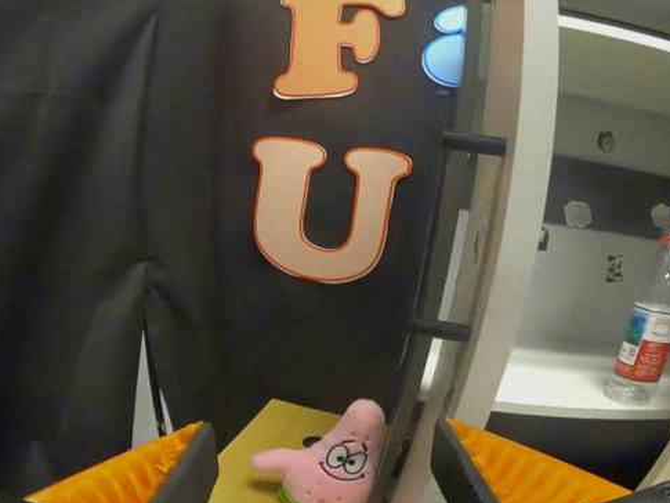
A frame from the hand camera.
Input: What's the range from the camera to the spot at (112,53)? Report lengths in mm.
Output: 709 mm
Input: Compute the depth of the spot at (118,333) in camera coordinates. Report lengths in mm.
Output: 785 mm
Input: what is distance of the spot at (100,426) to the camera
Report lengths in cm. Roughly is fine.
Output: 75 cm
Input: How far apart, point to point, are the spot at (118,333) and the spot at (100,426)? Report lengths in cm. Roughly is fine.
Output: 23 cm
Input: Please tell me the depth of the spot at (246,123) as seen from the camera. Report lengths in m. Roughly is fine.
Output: 0.89 m
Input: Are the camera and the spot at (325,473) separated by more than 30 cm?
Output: yes
